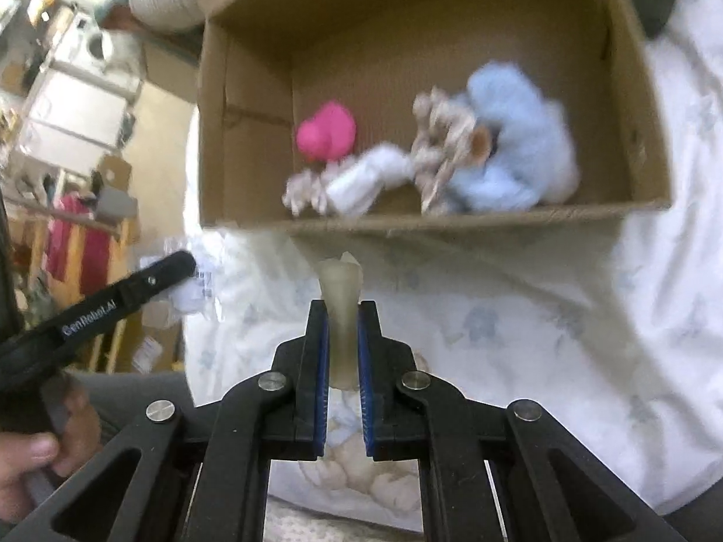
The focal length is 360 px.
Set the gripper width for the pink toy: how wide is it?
Just about 50 millimeters.

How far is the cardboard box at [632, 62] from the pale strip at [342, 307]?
Roughly 159 millimeters in a straight line.

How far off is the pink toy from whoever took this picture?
Approximately 270 millimeters.

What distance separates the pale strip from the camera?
It's 127 millimeters away.

